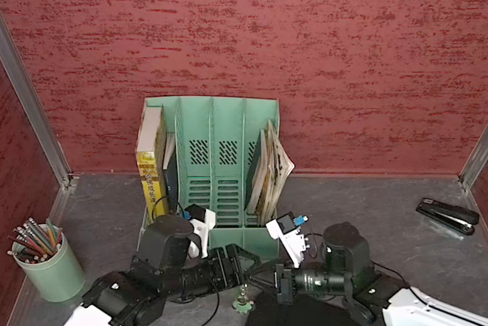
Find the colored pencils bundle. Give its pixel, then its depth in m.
(32, 241), 0.910 m
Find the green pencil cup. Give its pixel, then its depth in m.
(59, 277), 0.916 m
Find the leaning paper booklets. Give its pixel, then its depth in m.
(275, 166), 0.951 m
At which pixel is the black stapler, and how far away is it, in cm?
(466, 220), 109.8 cm
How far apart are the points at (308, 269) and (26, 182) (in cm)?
77.1
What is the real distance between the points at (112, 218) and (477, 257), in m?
0.96
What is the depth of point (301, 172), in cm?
126.4
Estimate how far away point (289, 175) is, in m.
0.96
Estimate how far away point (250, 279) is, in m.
0.76
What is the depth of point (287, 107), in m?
1.09
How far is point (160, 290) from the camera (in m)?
0.57
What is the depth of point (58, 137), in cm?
116.6
